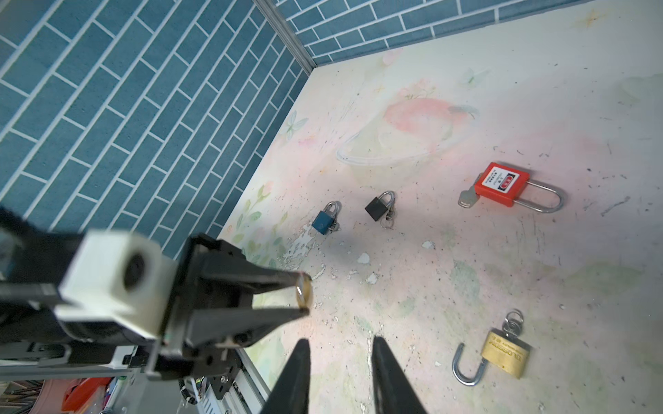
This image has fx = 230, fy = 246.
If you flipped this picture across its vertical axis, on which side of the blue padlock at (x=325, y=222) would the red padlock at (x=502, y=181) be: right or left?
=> Left
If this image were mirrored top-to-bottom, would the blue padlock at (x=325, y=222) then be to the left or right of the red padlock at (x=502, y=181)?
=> Left
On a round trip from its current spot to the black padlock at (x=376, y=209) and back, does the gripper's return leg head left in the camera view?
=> Yes
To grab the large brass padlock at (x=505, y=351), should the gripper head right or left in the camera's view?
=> Right
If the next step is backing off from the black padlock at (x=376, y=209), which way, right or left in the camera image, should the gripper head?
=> Left
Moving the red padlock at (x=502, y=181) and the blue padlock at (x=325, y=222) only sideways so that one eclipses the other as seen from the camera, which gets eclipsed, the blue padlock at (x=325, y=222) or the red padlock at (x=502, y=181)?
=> The blue padlock
